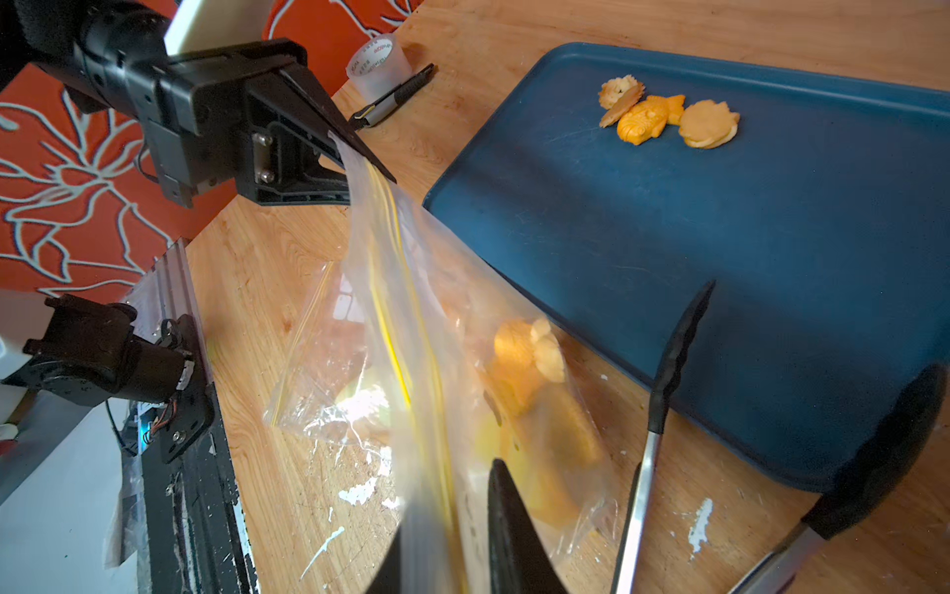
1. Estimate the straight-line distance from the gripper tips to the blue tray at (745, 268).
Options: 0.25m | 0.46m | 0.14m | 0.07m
0.25m
